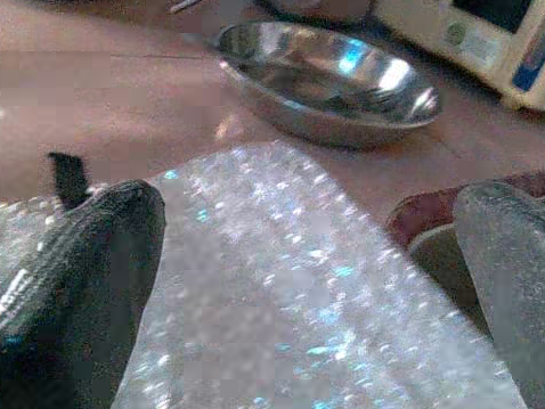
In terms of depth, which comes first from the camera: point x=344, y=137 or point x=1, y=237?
Point x=1, y=237.

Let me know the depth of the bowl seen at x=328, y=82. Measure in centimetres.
Roughly 36.1 centimeters.

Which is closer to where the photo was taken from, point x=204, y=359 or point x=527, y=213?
Point x=527, y=213.

